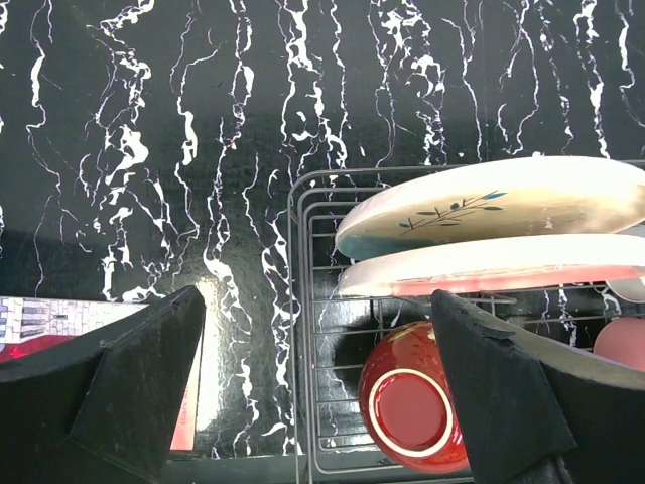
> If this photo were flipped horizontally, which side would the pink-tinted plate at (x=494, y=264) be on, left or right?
left
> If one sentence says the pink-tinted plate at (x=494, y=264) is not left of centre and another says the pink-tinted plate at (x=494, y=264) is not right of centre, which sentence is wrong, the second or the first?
the second
